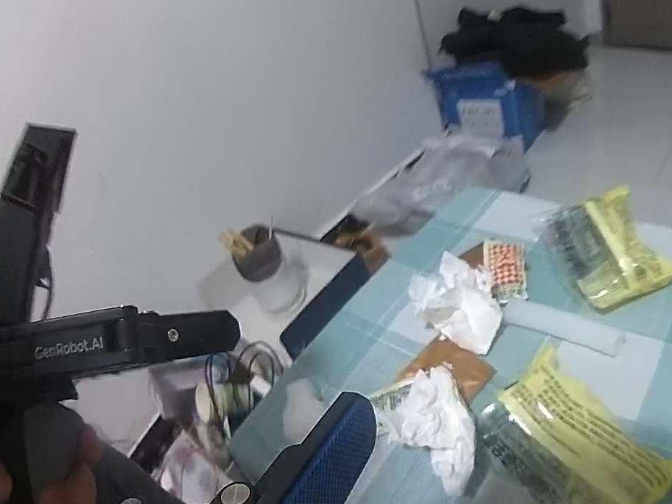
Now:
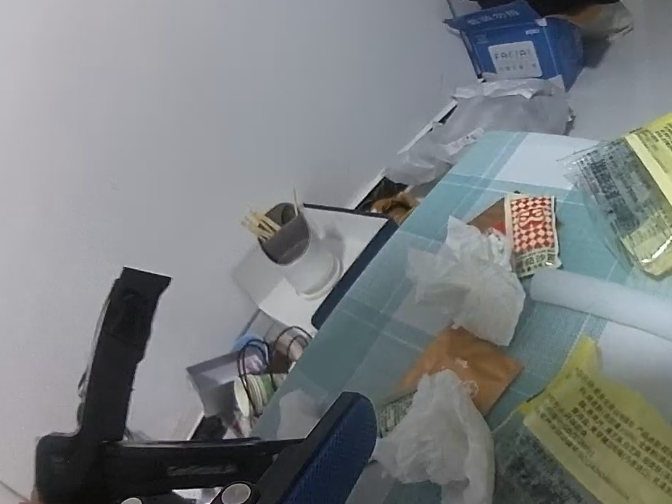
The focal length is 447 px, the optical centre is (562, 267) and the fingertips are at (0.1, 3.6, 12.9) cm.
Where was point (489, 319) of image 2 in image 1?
[473, 332]
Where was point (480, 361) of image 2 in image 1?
[463, 365]
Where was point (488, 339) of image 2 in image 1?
[470, 348]
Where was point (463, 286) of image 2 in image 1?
[454, 305]
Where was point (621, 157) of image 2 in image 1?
[579, 219]
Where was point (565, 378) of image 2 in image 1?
[534, 373]
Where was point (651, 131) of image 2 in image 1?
[604, 200]
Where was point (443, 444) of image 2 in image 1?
[438, 418]
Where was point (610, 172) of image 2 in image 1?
[569, 230]
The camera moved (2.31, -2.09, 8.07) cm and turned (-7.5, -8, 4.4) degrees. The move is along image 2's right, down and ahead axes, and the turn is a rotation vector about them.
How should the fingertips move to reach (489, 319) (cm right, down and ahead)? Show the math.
In image 1: (473, 332)
Lens distortion: small
Without the rotation = (473, 332) rotated by (7.5, 8, -4.4) degrees = (540, 276)
Disparity in x = 540 - 489 = 51 px
Pixels from centre = 540 - 562 = -22 px
Depth = (focal length * move right - pixels from centre * move ahead) / disparity = (447 * 2.31 - (-22) * 8.07) / 51 = (1032.57 - (-177.54)) / 51 = 1210.11 / 51 = 23.7 cm
Right of the camera = (x - centre x) * depth / focal length = (489 - 562) * 23.7 / 447 = -3.9 cm
Down from the camera = (y - centre y) * depth / focal length = (319 - 267) * 23.7 / 447 = 2.8 cm
Offset = (right, down, depth) - fingertips = (-3.9, 2.8, 23.7) - (0.1, 3.6, 12.9) = (-4.0, -0.8, 10.8) cm
If I closed now, would that point be between the fingertips? no
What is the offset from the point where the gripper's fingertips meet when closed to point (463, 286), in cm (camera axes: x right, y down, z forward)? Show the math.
In image 1: (454, 305)
Lens distortion: small
Without the rotation = (454, 305) rotated by (7.5, 8, -4.4) degrees = (519, 252)
Disparity in x = 519 - 463 = 56 px
Pixels from centre = 519 - 562 = -43 px
Depth = (focal length * move right - pixels from centre * move ahead) / disparity = (447 * 2.31 - (-43) * 8.07) / 56 = (1032.57 - (-347.01)) / 56 = 1379.58 / 56 = 24.6 cm
Right of the camera ≈ -5.6 cm
Down from the camera ≈ 1.1 cm
Offset = (right, down, depth) - fingertips = (-5.6, 1.1, 24.6) - (0.1, 3.6, 12.9) = (-5.7, -2.5, 11.7) cm
If I closed now, would that point be between the fingertips? no
